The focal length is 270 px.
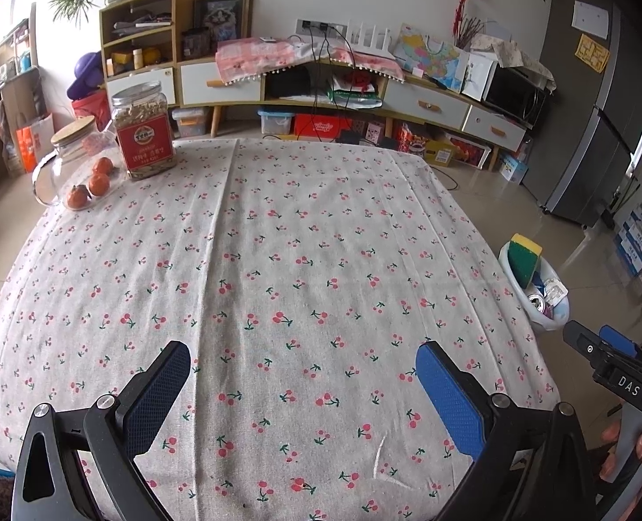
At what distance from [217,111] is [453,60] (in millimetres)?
1305

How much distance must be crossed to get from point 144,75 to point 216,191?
1.05 metres

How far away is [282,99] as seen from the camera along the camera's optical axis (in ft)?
3.49

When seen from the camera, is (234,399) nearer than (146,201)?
Yes

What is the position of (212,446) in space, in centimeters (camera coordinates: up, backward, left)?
(-14.0, -15.4, 7.9)

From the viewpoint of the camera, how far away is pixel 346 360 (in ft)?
0.74

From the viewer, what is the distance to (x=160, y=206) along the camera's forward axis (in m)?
0.32

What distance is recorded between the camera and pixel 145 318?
0.21m

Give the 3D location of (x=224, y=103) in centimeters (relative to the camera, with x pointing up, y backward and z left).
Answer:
(71.2, -101.6, 42.3)

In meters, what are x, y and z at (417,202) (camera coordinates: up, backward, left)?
(0.092, -0.408, -0.155)

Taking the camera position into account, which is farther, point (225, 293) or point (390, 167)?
point (390, 167)

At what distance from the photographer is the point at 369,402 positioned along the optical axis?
7.94 inches

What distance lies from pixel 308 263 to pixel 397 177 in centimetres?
26.2

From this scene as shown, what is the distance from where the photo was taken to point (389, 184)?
42.9cm

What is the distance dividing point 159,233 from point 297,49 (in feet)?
3.56

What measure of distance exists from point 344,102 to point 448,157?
64.2 centimetres

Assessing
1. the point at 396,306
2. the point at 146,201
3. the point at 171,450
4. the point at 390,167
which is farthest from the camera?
the point at 390,167

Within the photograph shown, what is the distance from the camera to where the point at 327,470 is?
0.16 metres

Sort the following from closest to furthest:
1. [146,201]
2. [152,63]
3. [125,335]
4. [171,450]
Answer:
1. [171,450]
2. [125,335]
3. [146,201]
4. [152,63]

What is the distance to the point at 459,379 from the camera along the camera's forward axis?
0.253ft

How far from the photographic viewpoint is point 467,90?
3.696ft

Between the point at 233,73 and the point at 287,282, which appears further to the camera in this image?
the point at 233,73

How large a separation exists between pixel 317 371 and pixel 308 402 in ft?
0.10
